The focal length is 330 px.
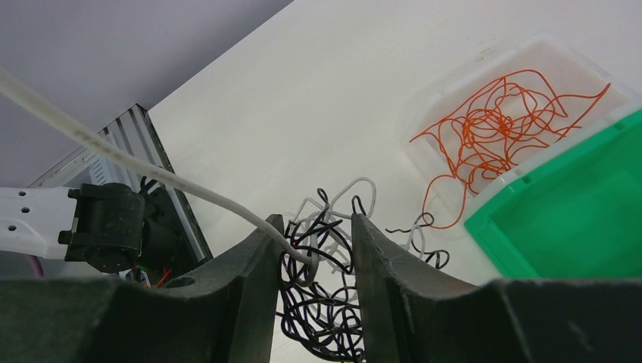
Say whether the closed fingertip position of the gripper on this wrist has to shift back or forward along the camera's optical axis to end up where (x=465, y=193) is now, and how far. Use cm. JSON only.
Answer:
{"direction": "forward", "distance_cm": 17.6}

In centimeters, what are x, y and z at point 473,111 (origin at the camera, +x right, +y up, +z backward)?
(18.0, 8.3, -38.0)

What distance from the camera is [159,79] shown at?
2.003 feet

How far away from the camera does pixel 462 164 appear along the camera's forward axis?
377 millimetres

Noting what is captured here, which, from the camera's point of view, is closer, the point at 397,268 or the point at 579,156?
the point at 397,268

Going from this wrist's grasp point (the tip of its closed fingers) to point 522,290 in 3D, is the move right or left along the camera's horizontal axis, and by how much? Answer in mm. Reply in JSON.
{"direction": "right", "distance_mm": 22}

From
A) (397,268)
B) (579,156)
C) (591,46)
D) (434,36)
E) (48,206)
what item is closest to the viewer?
(397,268)

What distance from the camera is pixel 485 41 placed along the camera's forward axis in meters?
0.442

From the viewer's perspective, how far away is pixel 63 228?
1.046ft

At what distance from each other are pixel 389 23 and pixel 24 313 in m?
0.559

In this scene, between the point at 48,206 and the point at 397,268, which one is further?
the point at 48,206

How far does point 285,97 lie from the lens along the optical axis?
511 mm

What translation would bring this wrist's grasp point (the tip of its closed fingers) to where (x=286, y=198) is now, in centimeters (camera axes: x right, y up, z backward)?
(-4.2, -0.5, -29.0)

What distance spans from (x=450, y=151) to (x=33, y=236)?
0.439 m

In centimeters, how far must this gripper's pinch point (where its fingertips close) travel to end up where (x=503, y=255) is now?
23.5

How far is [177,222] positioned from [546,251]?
1.489 ft

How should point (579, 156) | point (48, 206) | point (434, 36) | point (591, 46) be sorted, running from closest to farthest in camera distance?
point (579, 156), point (48, 206), point (591, 46), point (434, 36)

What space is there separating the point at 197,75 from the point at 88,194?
13.05 inches

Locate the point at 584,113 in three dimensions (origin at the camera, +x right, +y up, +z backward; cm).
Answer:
(26.6, 6.9, -32.4)

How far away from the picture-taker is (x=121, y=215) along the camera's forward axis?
35.0 cm

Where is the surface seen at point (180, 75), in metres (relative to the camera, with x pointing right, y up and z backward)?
(-0.267, 0.207, -0.627)

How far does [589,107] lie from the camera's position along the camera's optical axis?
317mm

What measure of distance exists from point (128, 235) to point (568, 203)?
0.463 metres

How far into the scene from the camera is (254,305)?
3.24 inches

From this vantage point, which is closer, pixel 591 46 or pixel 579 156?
pixel 579 156

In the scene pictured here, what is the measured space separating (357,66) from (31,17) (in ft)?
1.522

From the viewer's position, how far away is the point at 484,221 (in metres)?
0.312
